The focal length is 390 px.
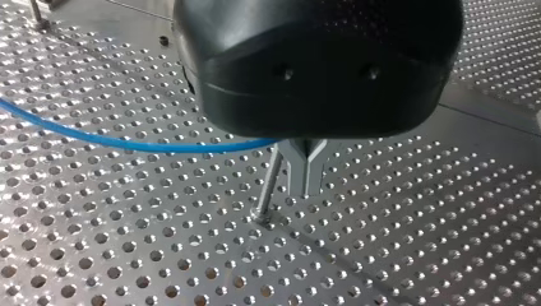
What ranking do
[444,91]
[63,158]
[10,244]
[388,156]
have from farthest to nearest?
1. [444,91]
2. [388,156]
3. [63,158]
4. [10,244]

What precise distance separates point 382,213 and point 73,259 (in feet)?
0.791

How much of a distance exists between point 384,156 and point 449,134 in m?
0.093

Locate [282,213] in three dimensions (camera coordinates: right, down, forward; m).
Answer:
(0.007, 0.042, 0.313)

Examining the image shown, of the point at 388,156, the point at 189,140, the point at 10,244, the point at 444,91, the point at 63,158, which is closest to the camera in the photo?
the point at 10,244

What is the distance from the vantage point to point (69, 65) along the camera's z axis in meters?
0.380

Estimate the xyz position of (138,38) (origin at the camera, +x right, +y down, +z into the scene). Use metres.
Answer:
(-0.148, -0.134, 0.426)

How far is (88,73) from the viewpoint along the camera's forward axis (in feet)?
1.237

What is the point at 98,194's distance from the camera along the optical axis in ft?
0.965

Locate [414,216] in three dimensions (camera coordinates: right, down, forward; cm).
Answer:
(12.1, 4.7, 33.5)

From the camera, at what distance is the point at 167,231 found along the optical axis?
28.8 cm

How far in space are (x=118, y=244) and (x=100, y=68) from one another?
0.198 meters

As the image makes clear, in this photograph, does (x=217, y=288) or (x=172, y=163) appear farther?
(x=172, y=163)

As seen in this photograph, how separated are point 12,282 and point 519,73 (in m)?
0.611

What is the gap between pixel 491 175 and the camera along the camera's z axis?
1.272ft

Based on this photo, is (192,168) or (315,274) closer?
(315,274)

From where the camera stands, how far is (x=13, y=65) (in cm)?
36.4

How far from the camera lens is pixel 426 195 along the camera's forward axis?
0.353 meters

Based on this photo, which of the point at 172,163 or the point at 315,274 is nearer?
the point at 315,274

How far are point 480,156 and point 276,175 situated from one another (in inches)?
9.94

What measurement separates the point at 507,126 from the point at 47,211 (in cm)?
46.8

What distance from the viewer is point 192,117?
1.193 ft

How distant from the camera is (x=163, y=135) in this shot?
0.343 meters
